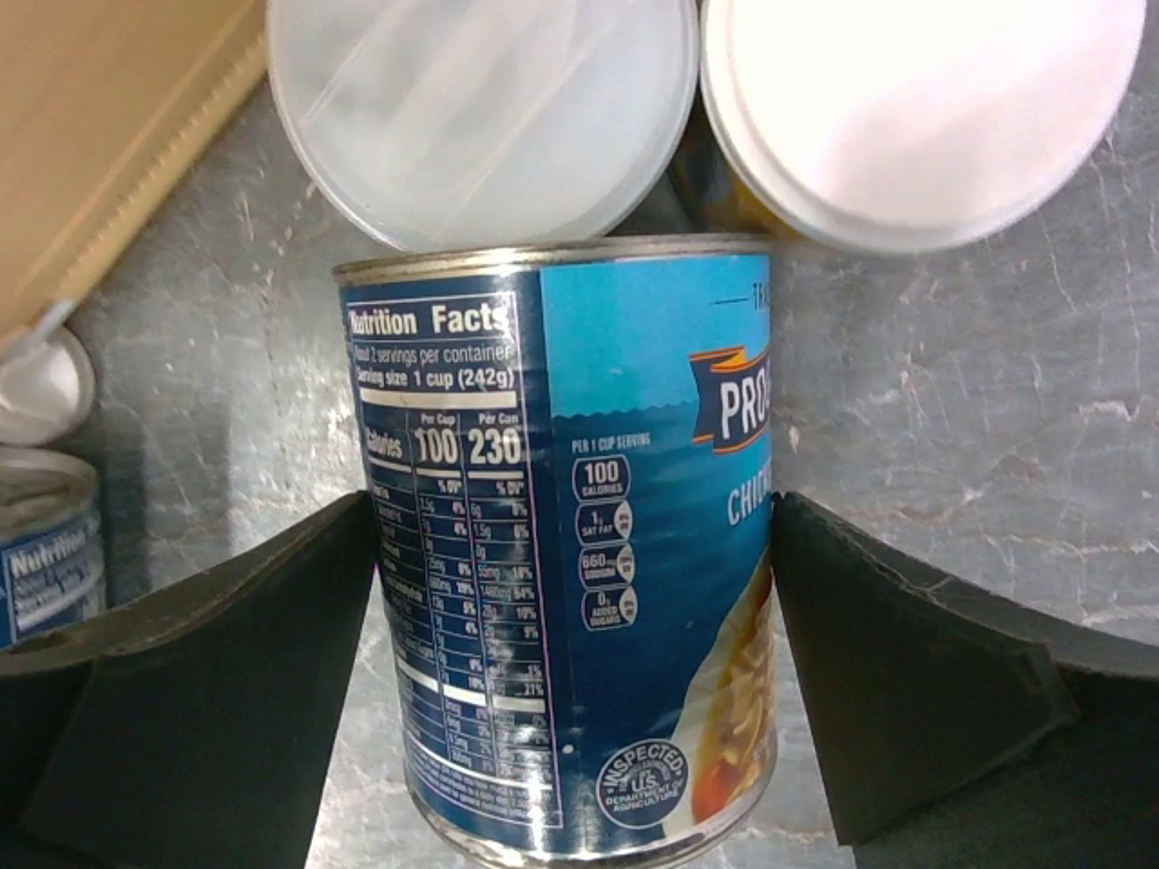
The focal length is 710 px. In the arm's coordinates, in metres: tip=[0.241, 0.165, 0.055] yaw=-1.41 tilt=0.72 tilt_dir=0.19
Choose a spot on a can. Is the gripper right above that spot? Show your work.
Can: pixel (562, 399)
Going straight down, the gripper lands at: (570, 516)
Gap right in the image ≈ 0.000 m
Gap up in the image ≈ 0.029 m
Image right, in the arm's axes = (cos(yaw), sin(yaw)) = (cos(-1.41), sin(-1.41)) = (0.160, -0.987)
Image up, in the arm's axes = (-sin(yaw), cos(yaw)) = (0.987, 0.160)
Move = gap right · image right + gap up · image up = 0.000 · (0.160, -0.987) + 0.029 · (0.987, 0.160) = (0.029, 0.005) m
Goal = tip + move = (0.241, 0.165) + (0.029, 0.005) = (0.270, 0.170) m
Length of the move = √(0.029² + 0.005²) = 0.029 m
Lined up (within 0.02 m)? 0.029 ≥ 0.02, so no
